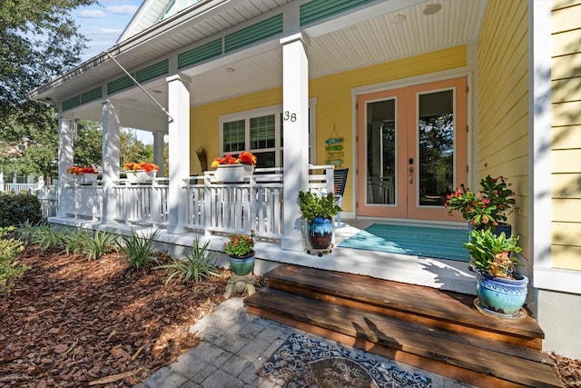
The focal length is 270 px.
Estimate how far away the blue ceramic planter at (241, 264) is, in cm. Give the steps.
Endpoints: (228, 259), (254, 259)
Actual size ≈ 25.4 cm
Size in the image = 254 − 228 = 26 px
Depth = focal length × actual size / size in the image = 270 × 25.4 / 26 = 263.8 cm
